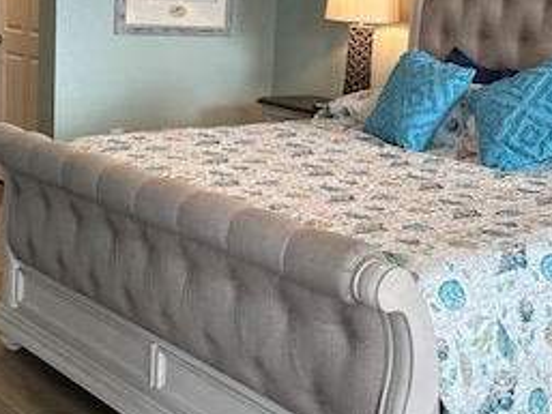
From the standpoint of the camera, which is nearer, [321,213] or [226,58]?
[321,213]

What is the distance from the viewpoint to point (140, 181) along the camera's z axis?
8.38 ft

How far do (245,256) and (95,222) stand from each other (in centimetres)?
85

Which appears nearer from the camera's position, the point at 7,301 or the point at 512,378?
the point at 512,378

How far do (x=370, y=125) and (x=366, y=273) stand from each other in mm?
1936

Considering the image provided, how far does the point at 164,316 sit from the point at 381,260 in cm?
90

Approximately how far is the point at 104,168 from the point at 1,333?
103 centimetres

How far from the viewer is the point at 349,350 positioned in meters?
2.09

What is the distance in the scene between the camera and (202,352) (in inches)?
99.5

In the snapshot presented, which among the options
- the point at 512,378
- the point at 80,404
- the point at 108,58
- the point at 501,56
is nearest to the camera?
the point at 512,378

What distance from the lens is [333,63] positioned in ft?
17.1

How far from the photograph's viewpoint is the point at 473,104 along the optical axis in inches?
136

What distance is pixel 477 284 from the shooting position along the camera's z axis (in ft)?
6.91

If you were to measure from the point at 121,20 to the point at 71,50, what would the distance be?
32 centimetres

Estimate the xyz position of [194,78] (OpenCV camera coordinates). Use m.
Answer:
(-0.46, -0.72, 5.33)

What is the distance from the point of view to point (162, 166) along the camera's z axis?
9.83 feet

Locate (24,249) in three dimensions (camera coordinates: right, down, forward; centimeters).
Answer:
(-86, 14, 330)

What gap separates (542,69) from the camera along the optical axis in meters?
3.34

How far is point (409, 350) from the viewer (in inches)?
76.6

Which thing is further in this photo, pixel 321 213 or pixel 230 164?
pixel 230 164

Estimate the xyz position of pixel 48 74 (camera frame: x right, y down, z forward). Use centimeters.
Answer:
(-116, -68, 486)

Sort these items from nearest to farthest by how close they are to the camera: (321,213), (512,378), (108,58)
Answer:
1. (512,378)
2. (321,213)
3. (108,58)

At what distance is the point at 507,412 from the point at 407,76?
1860 millimetres
